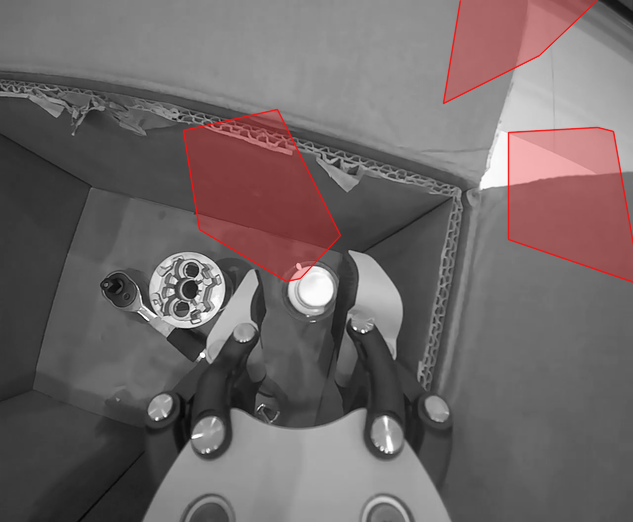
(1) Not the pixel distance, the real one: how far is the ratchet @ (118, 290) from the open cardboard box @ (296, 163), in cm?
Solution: 20.4cm
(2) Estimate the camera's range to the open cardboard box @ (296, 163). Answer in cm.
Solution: 10.3cm
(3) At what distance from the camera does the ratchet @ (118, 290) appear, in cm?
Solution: 20.7cm
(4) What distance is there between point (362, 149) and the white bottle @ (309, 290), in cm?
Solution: 6.7cm
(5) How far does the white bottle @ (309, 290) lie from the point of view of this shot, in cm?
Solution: 11.6cm
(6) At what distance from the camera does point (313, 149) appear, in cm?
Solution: 9.3cm
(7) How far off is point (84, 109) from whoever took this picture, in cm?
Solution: 9.6cm
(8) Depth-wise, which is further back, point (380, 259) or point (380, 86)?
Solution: point (380, 259)
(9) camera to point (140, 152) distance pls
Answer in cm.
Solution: 13.3cm
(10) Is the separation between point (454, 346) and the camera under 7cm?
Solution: no
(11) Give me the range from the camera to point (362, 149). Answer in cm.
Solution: 9.1cm
